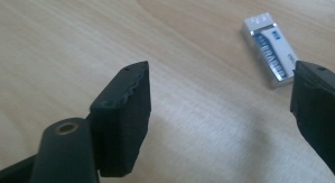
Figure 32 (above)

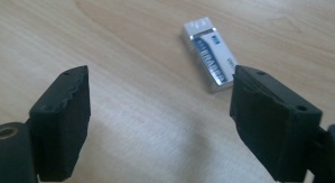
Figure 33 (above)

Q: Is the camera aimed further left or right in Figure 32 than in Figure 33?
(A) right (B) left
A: (B) left
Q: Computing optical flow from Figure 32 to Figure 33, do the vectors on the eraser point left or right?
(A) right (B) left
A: (B) left
